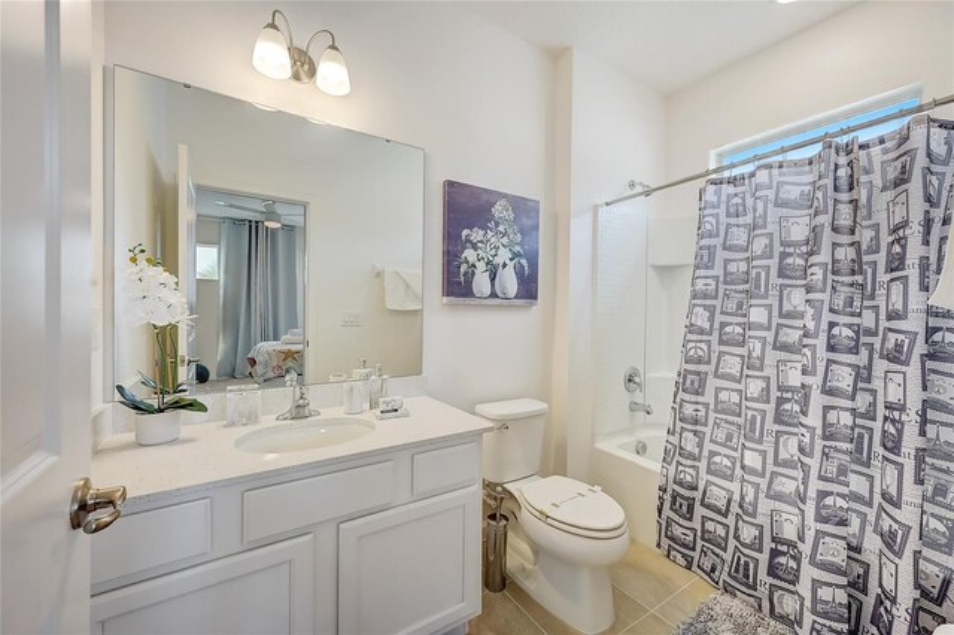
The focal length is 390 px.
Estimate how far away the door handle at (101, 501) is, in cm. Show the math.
Edge pixels: (88, 478), (75, 530)
Actual span ≈ 8.1 cm
Span in pixels = √((88 − 75)² + (530 − 478)²) = 54 px
Distance = focal length × actual span ÷ span in pixels = 390 × 8.1 ÷ 54 = 58.5 cm
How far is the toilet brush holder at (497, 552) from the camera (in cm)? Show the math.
Edge pixels: (496, 512), (494, 593)
Actual span ≈ 36.3 cm
Span in pixels = √((496 − 494)² + (593 − 512)²) = 81 px
Distance = focal length × actual span ÷ span in pixels = 390 × 36.3 ÷ 81 = 174.8 cm
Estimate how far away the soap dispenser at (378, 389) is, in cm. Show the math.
Edge pixels: (380, 364), (373, 409)
Actual span ≈ 19.4 cm
Span in pixels = √((380 − 373)² + (409 − 364)²) = 46 px
Distance = focal length × actual span ÷ span in pixels = 390 × 19.4 ÷ 46 = 164.5 cm
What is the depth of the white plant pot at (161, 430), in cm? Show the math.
Edge pixels: (135, 428), (181, 428)
Actual span ≈ 13.8 cm
Span in pixels = 181 − 135 = 46 px
Distance = focal length × actual span ÷ span in pixels = 390 × 13.8 ÷ 46 = 117.0 cm
